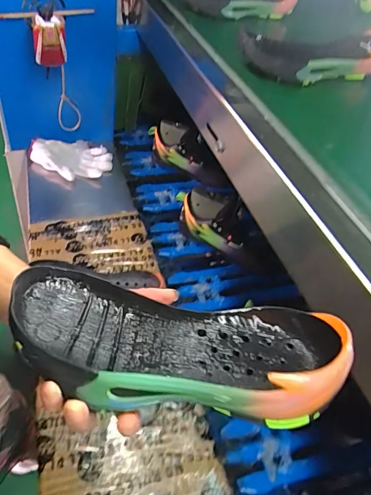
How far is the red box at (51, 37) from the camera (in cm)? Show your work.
Edge pixels: (54, 13), (57, 67)
Physical size ≈ 11.2 cm
Apparent size = √((57 − 54)² + (67 − 13)²) = 54 px
Focal length ≈ 380 px
Depth = focal length × physical size / apparent size = 380 × 11.2 / 54 = 78.8 cm
